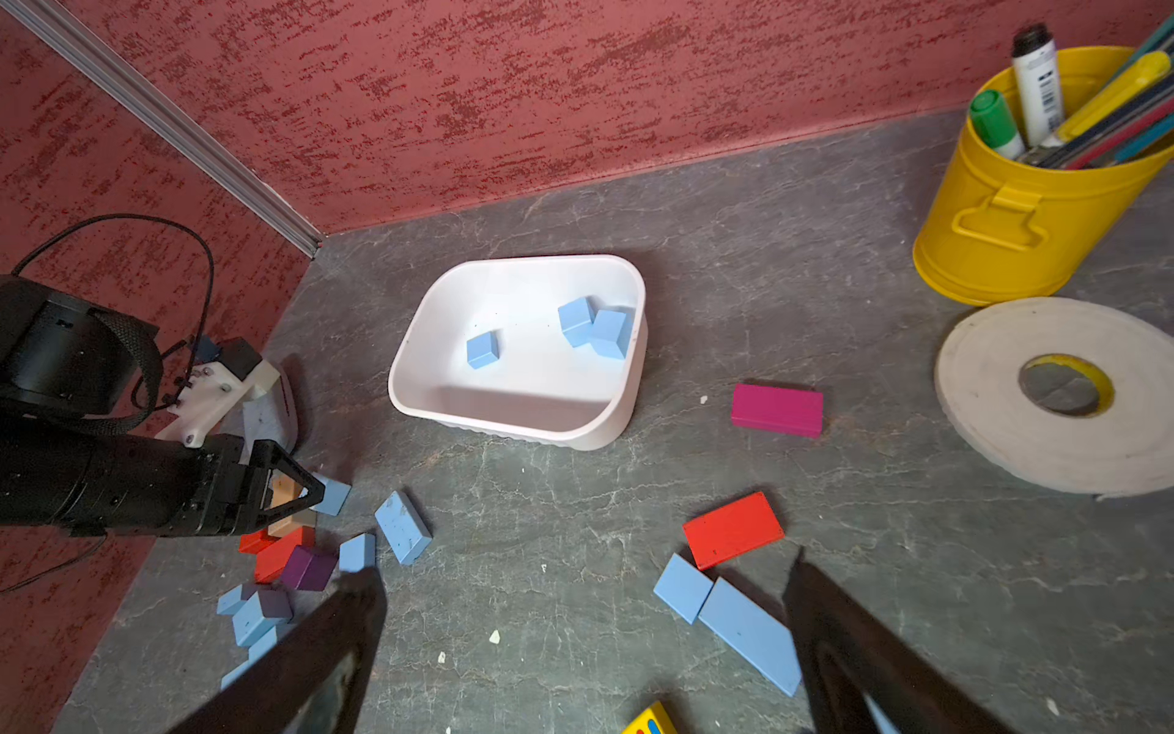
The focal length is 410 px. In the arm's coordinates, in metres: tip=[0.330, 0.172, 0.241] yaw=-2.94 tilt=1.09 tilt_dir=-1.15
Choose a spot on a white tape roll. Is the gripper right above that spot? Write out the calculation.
White tape roll: pixel (1068, 394)
Where the gripper would land: (710, 631)
Error right in the picture ≈ 0.238 m
Error up in the picture ≈ 0.117 m
Picture right, in the arm's axes = (cos(yaw), sin(yaw)) = (cos(-2.94), sin(-2.94)) = (-0.980, -0.200)
Picture up, in the arm's axes = (-sin(yaw), cos(yaw)) = (0.200, -0.980)
Move = error right · picture right + error up · picture up = 0.238 · (-0.980, -0.200) + 0.117 · (0.200, -0.980) = (-0.210, -0.162) m
Target = tip + move = (0.330, 0.172) + (-0.210, -0.162) = (0.120, 0.010) m
Length of the move = √((-0.210)² + (-0.162)²) = 0.265 m
Lined up (within 0.02 m)? 0.265 ≥ 0.02, so no
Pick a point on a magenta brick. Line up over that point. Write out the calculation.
Magenta brick: pixel (776, 408)
Where the gripper would land: (710, 631)
Error right in the picture ≈ 0.071 m
Error up in the picture ≈ 0.131 m
Picture right, in the arm's axes = (cos(yaw), sin(yaw)) = (cos(-2.94), sin(-2.94)) = (-0.980, -0.200)
Picture up, in the arm's axes = (-sin(yaw), cos(yaw)) = (0.200, -0.980)
Move = error right · picture right + error up · picture up = 0.071 · (-0.980, -0.200) + 0.131 · (0.200, -0.980) = (-0.043, -0.143) m
Target = tip + move = (0.330, 0.172) + (-0.043, -0.143) = (0.287, 0.029) m
Length of the move = √((-0.043)² + (-0.143)²) = 0.149 m
Lined up before the move (within 0.02 m)? 0.149 ≥ 0.02, so no
